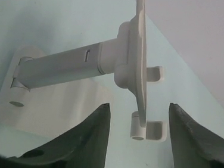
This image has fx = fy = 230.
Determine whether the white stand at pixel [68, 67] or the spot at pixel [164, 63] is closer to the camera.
the white stand at pixel [68, 67]
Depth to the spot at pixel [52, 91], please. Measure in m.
0.209 metres
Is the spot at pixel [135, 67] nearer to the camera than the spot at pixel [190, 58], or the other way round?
the spot at pixel [135, 67]
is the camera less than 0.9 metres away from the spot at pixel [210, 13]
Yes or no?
yes
